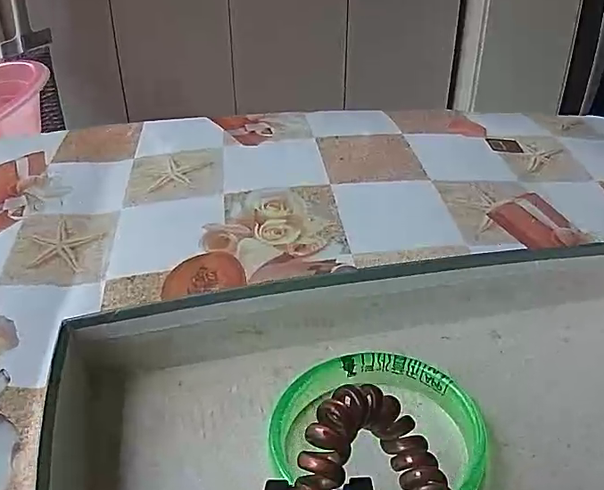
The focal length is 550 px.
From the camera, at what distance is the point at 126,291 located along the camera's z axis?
263mm

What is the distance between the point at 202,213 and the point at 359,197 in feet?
0.302

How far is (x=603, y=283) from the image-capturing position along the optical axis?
0.812 feet

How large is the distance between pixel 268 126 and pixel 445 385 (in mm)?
267

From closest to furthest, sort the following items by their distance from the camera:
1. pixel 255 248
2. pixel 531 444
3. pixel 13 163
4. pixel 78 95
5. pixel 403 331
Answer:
pixel 531 444
pixel 403 331
pixel 255 248
pixel 13 163
pixel 78 95

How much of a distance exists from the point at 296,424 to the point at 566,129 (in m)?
0.363

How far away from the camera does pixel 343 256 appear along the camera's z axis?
28.2 centimetres

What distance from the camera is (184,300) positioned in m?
0.207

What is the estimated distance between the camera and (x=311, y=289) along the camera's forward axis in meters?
0.217

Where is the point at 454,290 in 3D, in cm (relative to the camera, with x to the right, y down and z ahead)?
(6.6, 1.9, 23.2)

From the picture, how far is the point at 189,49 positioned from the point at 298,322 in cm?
127.2

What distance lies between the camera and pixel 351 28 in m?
1.342

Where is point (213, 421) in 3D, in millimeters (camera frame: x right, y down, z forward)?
(-34, 66, 199)

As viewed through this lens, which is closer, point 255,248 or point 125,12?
point 255,248

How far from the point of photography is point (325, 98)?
147.2 cm

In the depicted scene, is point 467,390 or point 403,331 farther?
point 403,331

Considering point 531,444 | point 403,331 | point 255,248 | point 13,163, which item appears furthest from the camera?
point 13,163

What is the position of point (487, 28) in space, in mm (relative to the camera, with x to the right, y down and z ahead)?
(441, -550, 1234)

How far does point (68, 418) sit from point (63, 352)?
0.087 ft

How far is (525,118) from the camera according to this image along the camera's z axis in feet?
1.427

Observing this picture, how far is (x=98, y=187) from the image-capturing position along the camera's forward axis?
13.56 inches

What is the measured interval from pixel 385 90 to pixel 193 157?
119.3 centimetres

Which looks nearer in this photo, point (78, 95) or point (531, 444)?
point (531, 444)
